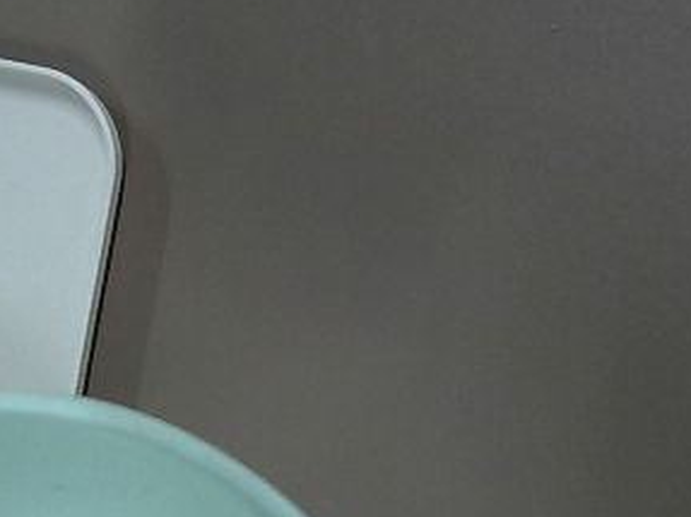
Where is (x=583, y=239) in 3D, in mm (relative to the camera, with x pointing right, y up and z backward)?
(75, 6, -350)

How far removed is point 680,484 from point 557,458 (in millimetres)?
38

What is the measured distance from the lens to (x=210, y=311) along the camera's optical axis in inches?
15.49

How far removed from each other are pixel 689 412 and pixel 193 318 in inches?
6.73

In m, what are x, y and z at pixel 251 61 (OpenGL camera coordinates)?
(-0.032, 0.068, -0.385)

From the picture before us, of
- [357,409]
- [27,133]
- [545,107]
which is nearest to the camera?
[545,107]

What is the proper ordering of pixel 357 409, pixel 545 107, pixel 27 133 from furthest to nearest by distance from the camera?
pixel 27 133, pixel 357 409, pixel 545 107

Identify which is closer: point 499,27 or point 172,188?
point 499,27

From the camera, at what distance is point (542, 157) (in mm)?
354

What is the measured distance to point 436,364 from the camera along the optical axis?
367 millimetres

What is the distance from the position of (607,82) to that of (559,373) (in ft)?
0.305

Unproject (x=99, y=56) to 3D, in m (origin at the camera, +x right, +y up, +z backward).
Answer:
(-0.089, 0.073, -0.405)

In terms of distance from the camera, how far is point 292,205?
38.2 centimetres

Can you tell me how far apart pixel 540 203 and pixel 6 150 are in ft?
0.657

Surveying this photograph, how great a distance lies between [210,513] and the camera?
0.633ft

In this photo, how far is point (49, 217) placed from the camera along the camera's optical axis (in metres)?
0.412

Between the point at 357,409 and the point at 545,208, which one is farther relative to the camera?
the point at 357,409

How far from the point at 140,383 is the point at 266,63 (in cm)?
12.3

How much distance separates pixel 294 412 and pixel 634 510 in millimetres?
117

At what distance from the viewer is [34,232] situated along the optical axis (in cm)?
41.4

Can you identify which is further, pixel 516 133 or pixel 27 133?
pixel 27 133

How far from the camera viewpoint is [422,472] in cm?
37.0

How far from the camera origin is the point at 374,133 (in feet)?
1.220
